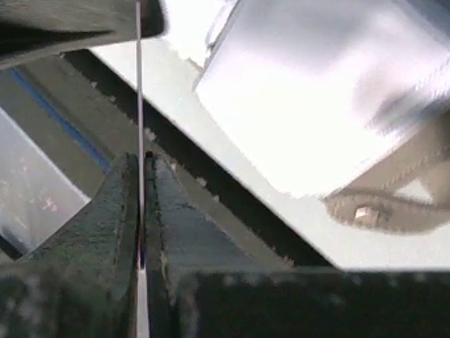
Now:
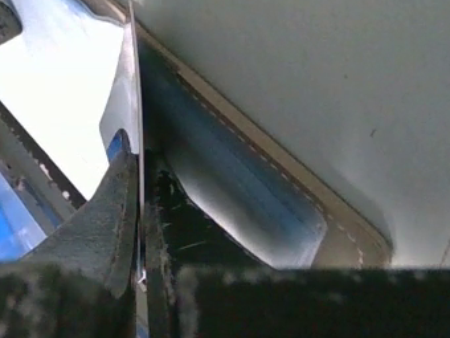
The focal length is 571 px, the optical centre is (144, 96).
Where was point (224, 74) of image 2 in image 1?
out of view
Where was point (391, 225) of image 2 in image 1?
out of view
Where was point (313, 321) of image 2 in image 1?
on the gripper
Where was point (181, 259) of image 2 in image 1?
on the gripper
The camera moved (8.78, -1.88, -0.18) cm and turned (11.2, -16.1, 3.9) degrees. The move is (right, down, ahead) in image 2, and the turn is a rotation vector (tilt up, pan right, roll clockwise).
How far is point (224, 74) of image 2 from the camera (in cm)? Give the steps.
Same point in image 1: out of view, so can't triangulate
Estimated depth ~ 12.2 cm
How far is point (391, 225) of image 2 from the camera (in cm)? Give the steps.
Same point in image 1: out of view, so can't triangulate
Estimated depth ~ 9.9 cm
